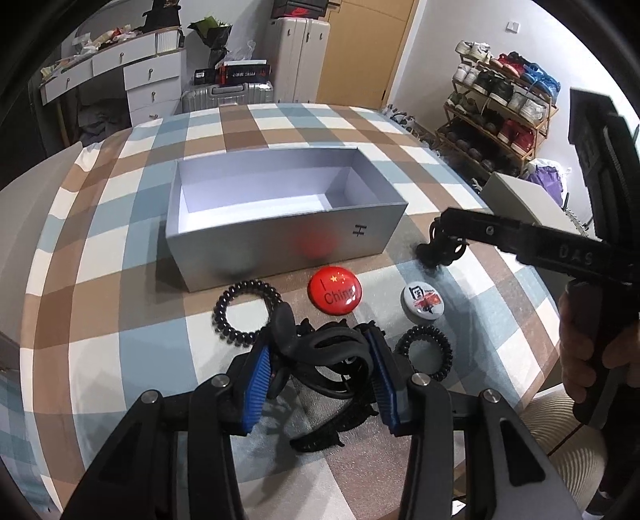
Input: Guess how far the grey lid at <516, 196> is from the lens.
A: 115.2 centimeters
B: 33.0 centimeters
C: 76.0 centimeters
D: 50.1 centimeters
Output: B
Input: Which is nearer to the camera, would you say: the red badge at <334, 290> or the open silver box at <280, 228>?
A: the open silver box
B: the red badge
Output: A
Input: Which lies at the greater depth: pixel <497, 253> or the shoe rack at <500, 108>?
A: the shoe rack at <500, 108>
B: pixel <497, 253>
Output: A
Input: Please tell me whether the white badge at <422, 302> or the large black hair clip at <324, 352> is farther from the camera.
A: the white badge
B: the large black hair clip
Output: A
